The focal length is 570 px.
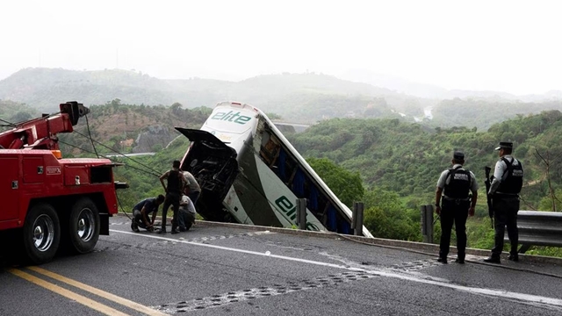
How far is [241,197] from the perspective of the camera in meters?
16.4

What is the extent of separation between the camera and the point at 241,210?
1644cm

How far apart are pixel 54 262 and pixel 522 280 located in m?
6.69

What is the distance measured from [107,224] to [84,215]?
2.39 feet

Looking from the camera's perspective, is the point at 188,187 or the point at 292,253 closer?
the point at 292,253

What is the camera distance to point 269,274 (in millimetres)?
7703

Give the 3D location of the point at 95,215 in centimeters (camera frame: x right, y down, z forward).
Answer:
(-326, 101, 1001)

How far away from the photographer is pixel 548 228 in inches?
342

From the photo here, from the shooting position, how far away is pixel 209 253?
9.66m

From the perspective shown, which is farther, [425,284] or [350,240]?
[350,240]

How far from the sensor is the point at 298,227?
14.9 meters

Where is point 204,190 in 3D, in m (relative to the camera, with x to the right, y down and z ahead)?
(-2.21, 0.92, 16.42)

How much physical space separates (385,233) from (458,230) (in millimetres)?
34870

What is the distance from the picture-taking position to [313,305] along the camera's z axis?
6000mm

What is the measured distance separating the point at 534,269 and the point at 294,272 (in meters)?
3.30

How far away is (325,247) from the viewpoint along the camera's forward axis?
1046cm

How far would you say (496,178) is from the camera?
844cm

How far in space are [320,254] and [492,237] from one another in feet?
86.8

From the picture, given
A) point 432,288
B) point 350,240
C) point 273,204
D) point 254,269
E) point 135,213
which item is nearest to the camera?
point 432,288

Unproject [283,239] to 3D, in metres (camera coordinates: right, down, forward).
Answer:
(0.05, 1.67, 11.73)

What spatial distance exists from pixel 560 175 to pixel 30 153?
212 ft

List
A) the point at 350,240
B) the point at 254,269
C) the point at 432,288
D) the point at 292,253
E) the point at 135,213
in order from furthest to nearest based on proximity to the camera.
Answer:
the point at 135,213, the point at 350,240, the point at 292,253, the point at 254,269, the point at 432,288

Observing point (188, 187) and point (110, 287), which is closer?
point (110, 287)
